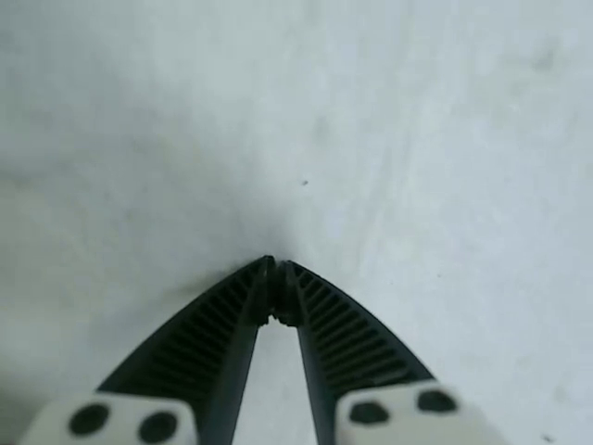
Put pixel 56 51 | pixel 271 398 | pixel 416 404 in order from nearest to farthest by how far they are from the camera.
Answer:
pixel 416 404 → pixel 56 51 → pixel 271 398

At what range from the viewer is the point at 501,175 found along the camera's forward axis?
0.160 metres

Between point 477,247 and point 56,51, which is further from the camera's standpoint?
point 477,247

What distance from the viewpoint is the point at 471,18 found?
13.9cm

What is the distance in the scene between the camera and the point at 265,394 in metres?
0.162

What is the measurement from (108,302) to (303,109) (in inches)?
3.44

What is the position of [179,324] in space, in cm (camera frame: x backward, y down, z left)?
(-10.2, 2.5, 3.1)

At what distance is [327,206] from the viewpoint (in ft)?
0.472

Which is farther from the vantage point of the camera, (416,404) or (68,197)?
(68,197)

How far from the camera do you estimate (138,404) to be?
7.8 centimetres

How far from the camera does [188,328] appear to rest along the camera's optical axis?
10.3 centimetres

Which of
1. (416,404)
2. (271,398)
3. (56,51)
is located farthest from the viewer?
(271,398)

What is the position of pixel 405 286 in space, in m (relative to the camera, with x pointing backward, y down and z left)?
(-0.167, 0.025, -0.040)

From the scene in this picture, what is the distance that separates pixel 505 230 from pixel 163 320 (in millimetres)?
134

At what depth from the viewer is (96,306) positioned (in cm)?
13.3

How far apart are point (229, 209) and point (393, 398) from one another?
0.079 metres

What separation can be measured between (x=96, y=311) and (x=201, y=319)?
49 millimetres

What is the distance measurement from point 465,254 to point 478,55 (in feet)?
0.245

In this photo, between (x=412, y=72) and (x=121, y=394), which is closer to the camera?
(x=121, y=394)

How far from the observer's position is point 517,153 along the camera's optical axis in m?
0.158

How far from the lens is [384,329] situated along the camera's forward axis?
101 mm

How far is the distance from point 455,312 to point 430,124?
0.081m

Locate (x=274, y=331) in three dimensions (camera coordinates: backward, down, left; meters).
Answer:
(-0.154, 0.040, 0.011)
